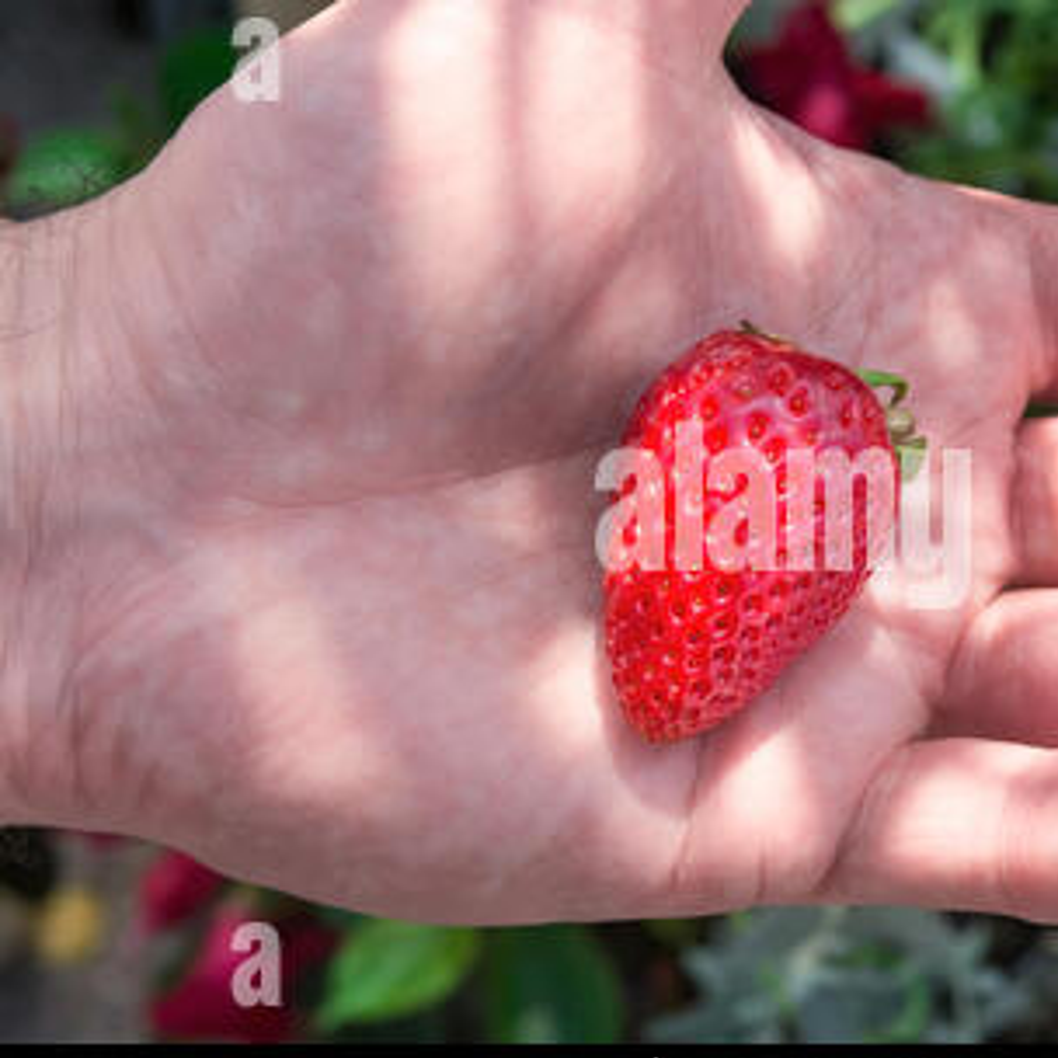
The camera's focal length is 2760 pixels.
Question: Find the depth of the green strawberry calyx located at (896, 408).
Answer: Approx. 14.1 inches

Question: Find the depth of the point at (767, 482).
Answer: Approx. 13.1 inches

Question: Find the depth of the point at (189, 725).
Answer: Approx. 12.8 inches

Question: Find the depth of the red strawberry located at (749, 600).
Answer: Approx. 13.1 inches

